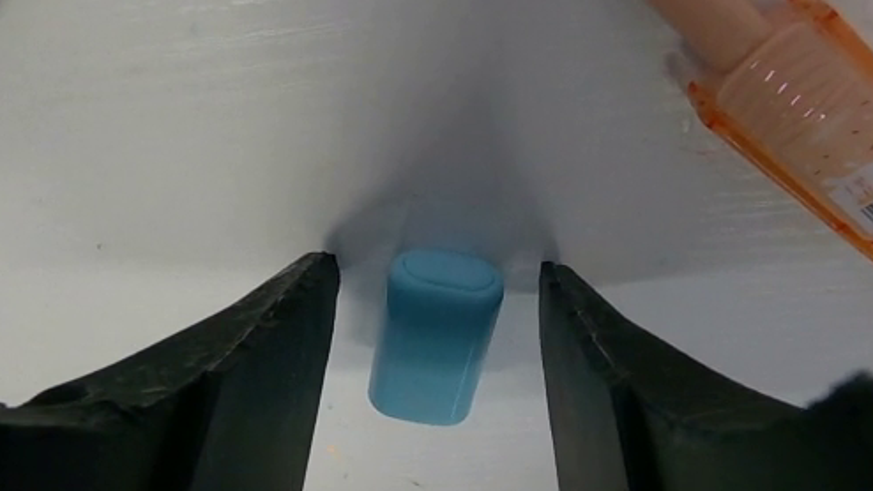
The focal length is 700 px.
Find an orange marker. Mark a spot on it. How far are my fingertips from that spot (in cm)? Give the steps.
Where the fingertips would meet: at (432, 275), depth: about 14.9 cm
Orange marker: at (792, 89), depth: about 11.2 cm
Ahead = object depth - fingertip depth = 11.2 - 14.9 = -3.7 cm
Right of the fingertips: about 6.0 cm
Down from the fingertips: about -3.4 cm
Straight-line distance = sqrt(ahead^2 + right^2 + down^2) = sqrt((-3.7)^2 + 6.0^2 + (-3.4)^2) = 7.8 cm
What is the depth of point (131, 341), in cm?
17.1
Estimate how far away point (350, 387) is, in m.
0.174
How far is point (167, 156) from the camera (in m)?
0.141
